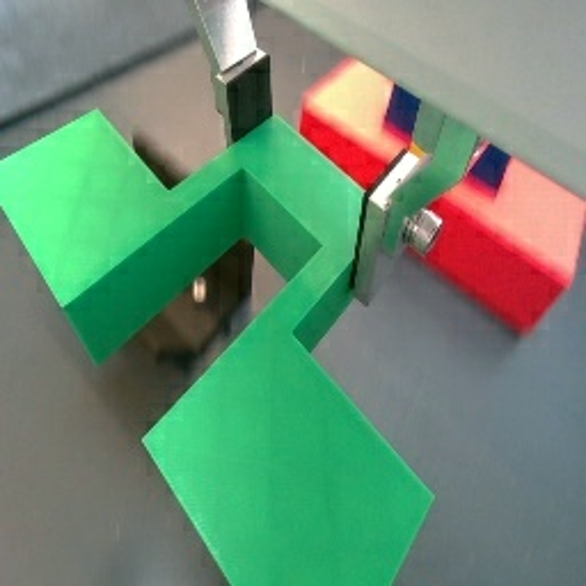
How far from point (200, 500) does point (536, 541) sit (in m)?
0.219

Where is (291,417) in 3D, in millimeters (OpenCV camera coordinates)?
(2, 28, 107)

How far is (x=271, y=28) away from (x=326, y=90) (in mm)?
230

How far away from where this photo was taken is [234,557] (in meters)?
0.091

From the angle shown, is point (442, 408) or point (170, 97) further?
point (170, 97)

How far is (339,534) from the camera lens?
9.5 cm

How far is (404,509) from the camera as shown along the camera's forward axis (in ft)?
0.319

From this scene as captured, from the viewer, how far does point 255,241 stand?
17.3 cm

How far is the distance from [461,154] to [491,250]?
206 millimetres

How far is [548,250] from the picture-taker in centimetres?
25.4

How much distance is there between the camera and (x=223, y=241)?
0.166 m

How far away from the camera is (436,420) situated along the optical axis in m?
0.242

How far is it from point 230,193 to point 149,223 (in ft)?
0.117

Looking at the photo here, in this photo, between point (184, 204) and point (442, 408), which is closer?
point (184, 204)

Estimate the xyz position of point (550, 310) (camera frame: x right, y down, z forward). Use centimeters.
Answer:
(22.6, 1.1, 30.4)

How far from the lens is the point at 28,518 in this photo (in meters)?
0.187

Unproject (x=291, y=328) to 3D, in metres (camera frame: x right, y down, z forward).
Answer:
(0.002, 0.009, 0.120)

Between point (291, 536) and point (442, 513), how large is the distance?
0.158 m

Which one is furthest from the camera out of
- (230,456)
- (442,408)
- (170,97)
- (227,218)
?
(170,97)

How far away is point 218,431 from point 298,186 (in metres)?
0.083

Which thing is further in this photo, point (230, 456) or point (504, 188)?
point (504, 188)

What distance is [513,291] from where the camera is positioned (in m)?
0.271

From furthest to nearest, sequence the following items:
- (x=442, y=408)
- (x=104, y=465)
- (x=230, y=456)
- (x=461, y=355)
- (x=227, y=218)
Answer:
1. (x=461, y=355)
2. (x=442, y=408)
3. (x=104, y=465)
4. (x=227, y=218)
5. (x=230, y=456)
